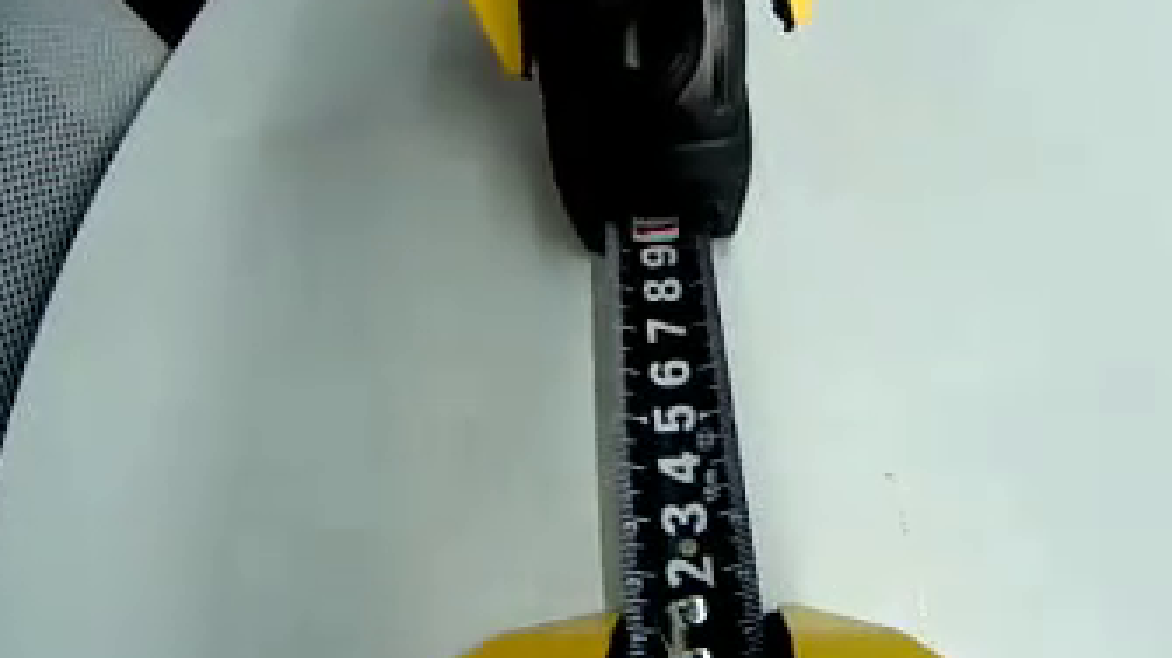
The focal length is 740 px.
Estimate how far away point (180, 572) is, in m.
0.129
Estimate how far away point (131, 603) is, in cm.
12.3
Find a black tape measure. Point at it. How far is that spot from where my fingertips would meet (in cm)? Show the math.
Where the fingertips would meet: pixel (698, 608), depth ~ 12.5 cm
Black tape measure: pixel (676, 467), depth ~ 12.7 cm
Forward = object depth - fingertip depth = 12.7 - 12.5 = 0.2 cm
Right of the fingertips ~ -0.4 cm
Down from the fingertips ~ -2.7 cm
Distance = sqrt(forward**2 + right**2 + down**2) = sqrt(0.2**2 + (-0.4)**2 + (-2.7)**2) = 2.7 cm
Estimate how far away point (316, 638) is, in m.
0.122
